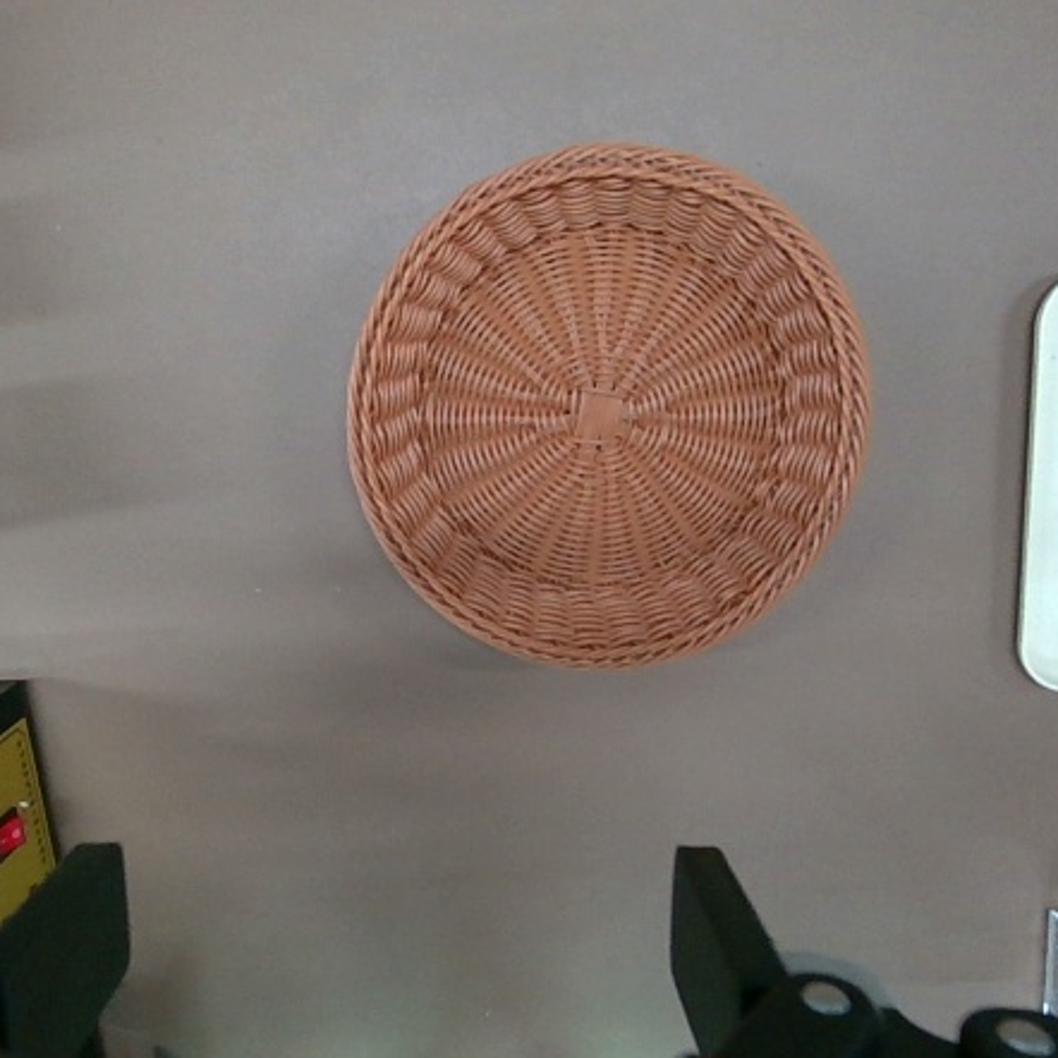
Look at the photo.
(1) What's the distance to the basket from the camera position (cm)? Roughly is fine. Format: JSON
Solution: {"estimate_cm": 56}
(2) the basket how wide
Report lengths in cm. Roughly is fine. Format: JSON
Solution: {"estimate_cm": 29}
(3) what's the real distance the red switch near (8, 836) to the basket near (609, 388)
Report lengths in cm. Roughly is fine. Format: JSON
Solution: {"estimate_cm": 47}
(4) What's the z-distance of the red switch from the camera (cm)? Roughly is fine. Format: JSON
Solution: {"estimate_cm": 59}
